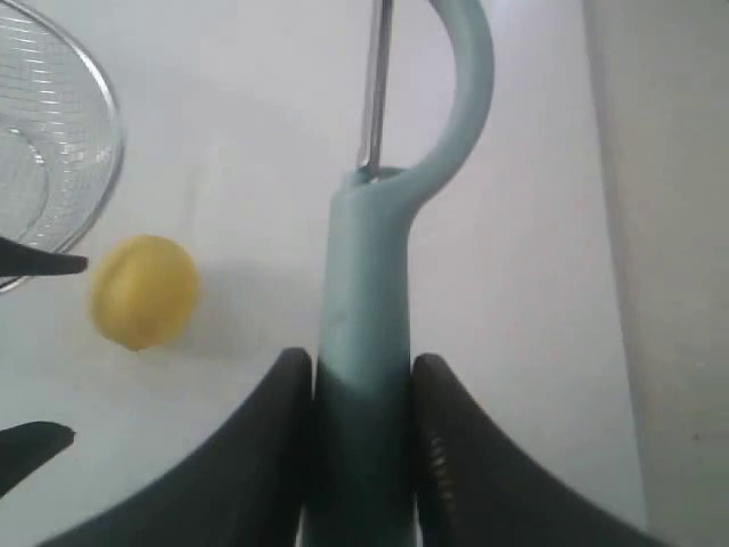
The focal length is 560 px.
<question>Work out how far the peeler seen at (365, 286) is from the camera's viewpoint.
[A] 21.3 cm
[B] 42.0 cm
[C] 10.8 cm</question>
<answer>[C] 10.8 cm</answer>
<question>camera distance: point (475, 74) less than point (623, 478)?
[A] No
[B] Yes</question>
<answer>[B] Yes</answer>
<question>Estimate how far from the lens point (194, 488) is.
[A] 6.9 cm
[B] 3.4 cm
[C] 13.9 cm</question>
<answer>[A] 6.9 cm</answer>
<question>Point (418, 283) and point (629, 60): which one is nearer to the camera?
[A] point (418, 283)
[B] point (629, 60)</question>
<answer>[A] point (418, 283)</answer>
